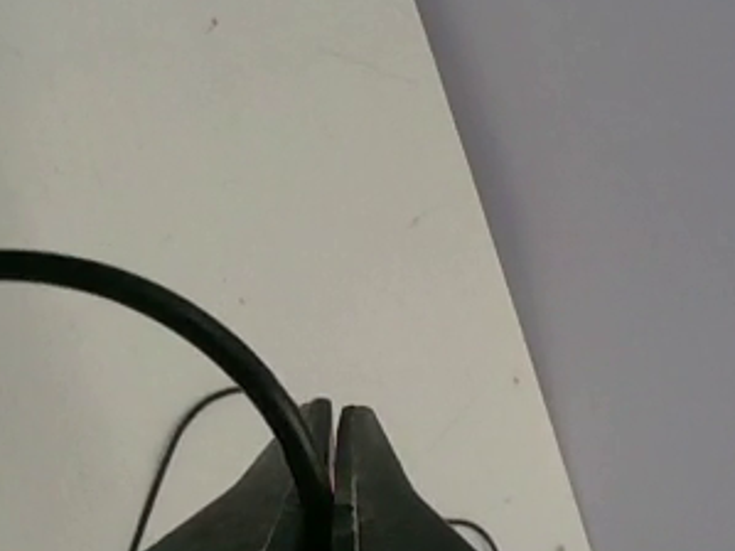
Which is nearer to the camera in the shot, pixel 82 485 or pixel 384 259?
pixel 82 485

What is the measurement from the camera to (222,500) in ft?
0.339

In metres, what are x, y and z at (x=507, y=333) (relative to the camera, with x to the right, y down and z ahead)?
(0.096, 0.040, 0.657)

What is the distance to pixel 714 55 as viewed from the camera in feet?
1.758

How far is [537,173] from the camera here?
0.634 metres

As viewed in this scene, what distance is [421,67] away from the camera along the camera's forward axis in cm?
64.0

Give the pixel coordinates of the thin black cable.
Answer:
(82,271)

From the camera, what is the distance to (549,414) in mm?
678

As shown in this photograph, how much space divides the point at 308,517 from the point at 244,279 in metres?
0.420

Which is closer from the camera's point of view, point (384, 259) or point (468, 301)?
point (384, 259)

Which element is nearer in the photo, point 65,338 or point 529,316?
point 65,338

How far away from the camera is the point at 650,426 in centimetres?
62.9

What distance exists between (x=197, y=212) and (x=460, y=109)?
0.764 feet

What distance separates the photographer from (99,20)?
483 mm

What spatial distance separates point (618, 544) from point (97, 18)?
1.595ft

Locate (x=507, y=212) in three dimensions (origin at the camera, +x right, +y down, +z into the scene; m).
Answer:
(0.096, -0.042, 0.659)

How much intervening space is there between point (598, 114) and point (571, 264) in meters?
0.101

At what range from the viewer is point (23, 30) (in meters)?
0.455
